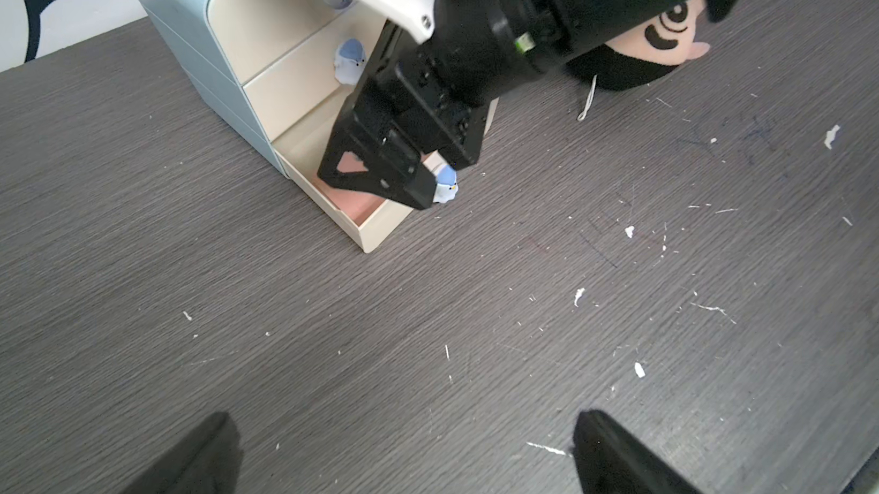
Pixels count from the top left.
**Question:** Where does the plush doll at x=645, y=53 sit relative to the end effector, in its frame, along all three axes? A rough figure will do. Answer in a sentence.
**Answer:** You'd move 214 millimeters right, 75 millimeters up and 280 millimeters forward.

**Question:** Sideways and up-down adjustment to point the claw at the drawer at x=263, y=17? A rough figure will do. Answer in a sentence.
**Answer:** The move is 81 millimeters left and 97 millimeters up.

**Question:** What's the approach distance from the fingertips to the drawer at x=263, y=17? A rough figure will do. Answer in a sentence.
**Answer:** The drawer at x=263, y=17 is 183 millimeters ahead.

